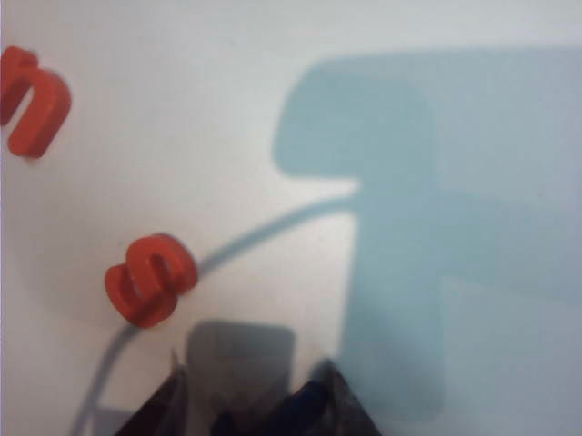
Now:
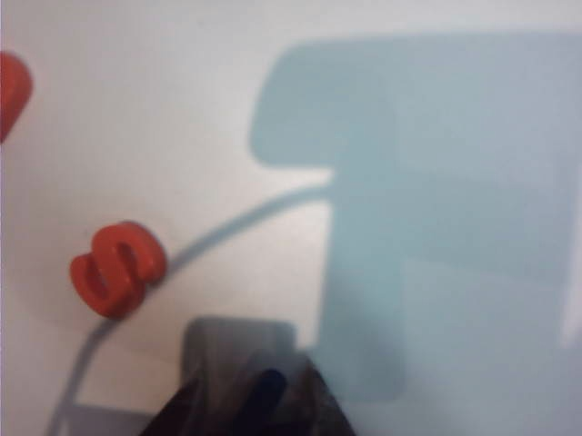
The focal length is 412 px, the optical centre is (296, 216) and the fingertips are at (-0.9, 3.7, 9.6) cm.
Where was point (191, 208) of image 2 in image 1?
[220, 220]
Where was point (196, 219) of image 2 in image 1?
[224, 228]
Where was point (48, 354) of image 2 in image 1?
[76, 358]
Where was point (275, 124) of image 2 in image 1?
[299, 138]
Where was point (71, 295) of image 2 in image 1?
[104, 303]
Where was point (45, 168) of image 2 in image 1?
[84, 180]
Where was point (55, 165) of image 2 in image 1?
[92, 177]
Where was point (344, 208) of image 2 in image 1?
[369, 220]
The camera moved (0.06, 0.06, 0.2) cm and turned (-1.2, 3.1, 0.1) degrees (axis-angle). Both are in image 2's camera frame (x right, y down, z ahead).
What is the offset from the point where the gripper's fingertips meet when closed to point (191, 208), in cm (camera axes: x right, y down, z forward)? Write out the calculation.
Same point in image 1: (220, 220)
Lens distortion: small
Corrected for the turn = (220, 220) rotated by (1.2, -3.1, -0.1) degrees = (197, 212)
Disparity in x = 197 - 191 = 6 px, too small to triangulate
Estimated depth ~ 10.4 cm
Right of the camera = (x - centre x) * depth / focal length = (191 - 296) * 10.4 / 412 = -2.7 cm
Down from the camera = (y - centre y) * depth / focal length = (208 - 216) * 10.4 / 412 = -0.2 cm
From the fingertips = (right, down, depth) - fingertips = (-2.7, -0.2, 10.4) - (-0.9, 3.7, 9.6) = (-1.8, -3.9, 0.8) cm
Would closing now pinch that exact spot? no
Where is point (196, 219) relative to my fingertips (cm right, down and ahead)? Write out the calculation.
Same point in image 1: (224, 228)
Lens distortion: small
Corrected for the turn = (224, 228) rotated by (1.2, -3.1, -0.1) degrees = (201, 220)
Disparity in x = 201 - 196 = 5 px, too small to triangulate
Estimated depth ~ 10.4 cm
Right of the camera = (x - centre x) * depth / focal length = (196 - 296) * 10.4 / 412 = -2.5 cm
Down from the camera = (y - centre y) * depth / focal length = (219 - 216) * 10.4 / 412 = 0.1 cm
From the fingertips = (right, down, depth) - fingertips = (-2.5, 0.1, 10.4) - (-0.9, 3.7, 9.6) = (-1.6, -3.6, 0.8) cm
Would closing now pinch that exact spot? no
